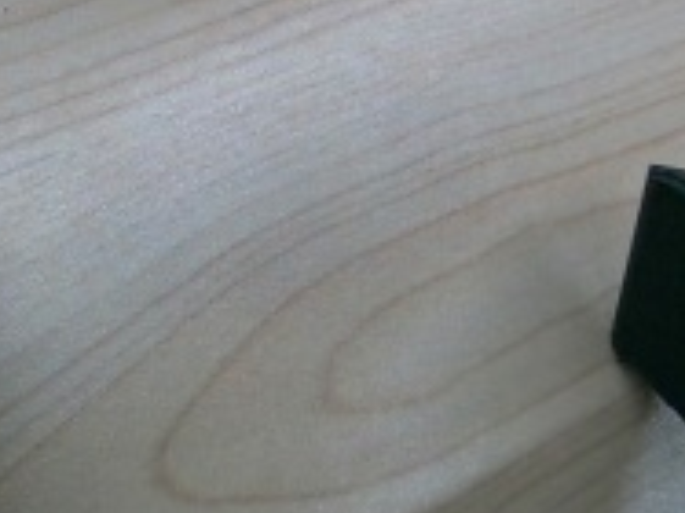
camera to pixel (646, 272) distance pls
No need to be exact. Answer in a sentence.
Measured from the camera, pixel (646, 272) is 10 cm away.
distance from pixel (529, 313) to pixel (404, 34)? No need to be exact. Answer in a sentence.
The 3D distance between pixel (529, 313) and pixel (404, 34) comes to 5 cm.
Camera distance of pixel (250, 243)? No need to be exact. Answer in a sentence.
Pixel (250, 243) sits 11 cm from the camera.
How much distance separates the camera from pixel (650, 496)? No need to be exact. Answer in a sentence.
The depth of pixel (650, 496) is 11 cm.
Depth estimate for pixel (562, 254), please. No need to be exact. Answer in a sentence.
Seen from the camera, pixel (562, 254) lies at a depth of 12 cm.
